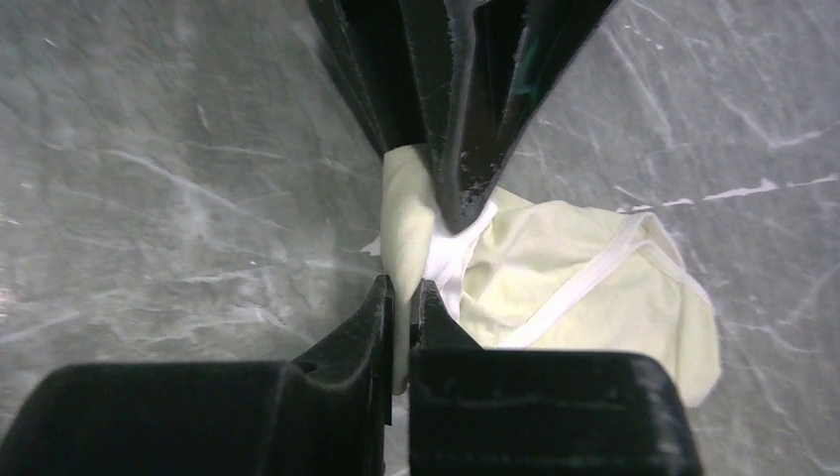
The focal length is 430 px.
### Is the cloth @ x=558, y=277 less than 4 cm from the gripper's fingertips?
no

